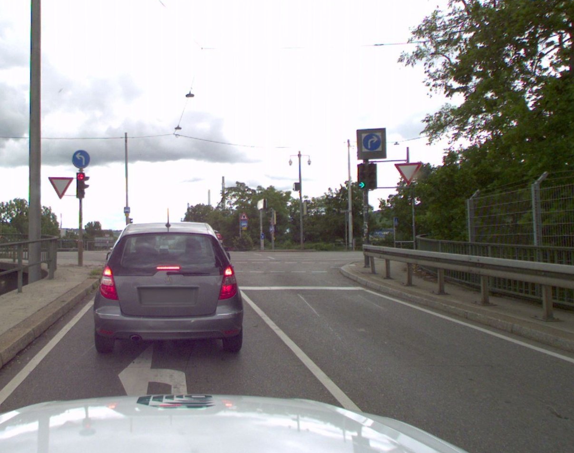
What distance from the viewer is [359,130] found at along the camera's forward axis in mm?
16506

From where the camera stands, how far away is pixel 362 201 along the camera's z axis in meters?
52.1

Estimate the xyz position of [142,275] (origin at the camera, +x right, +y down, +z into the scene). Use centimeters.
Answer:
(-161, 55, 494)

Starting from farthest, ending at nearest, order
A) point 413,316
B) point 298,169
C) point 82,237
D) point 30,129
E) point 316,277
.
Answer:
point 82,237 → point 298,169 → point 316,277 → point 30,129 → point 413,316

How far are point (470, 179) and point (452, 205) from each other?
5.00ft

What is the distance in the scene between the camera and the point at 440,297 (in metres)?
9.73

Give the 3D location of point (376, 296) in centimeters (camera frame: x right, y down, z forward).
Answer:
(172, 145, 1049)

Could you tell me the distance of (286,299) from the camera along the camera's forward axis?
9.75 meters

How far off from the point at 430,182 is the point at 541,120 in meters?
6.47

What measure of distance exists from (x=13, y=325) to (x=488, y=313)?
6.98m

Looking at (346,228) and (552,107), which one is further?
(346,228)

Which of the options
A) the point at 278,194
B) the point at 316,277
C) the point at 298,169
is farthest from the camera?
the point at 278,194

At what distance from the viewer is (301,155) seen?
31.0 meters

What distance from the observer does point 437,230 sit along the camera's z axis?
17258 millimetres

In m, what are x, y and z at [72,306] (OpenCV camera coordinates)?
(-3.85, 1.44, 7.69)

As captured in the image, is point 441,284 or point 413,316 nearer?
point 413,316

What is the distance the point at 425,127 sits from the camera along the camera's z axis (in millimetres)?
21920

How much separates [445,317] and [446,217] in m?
8.59

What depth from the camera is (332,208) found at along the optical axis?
5480cm

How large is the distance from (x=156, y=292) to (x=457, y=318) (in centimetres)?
523

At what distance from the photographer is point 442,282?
12.0m

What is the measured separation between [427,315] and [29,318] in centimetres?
637

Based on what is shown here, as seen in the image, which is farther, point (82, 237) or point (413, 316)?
point (82, 237)
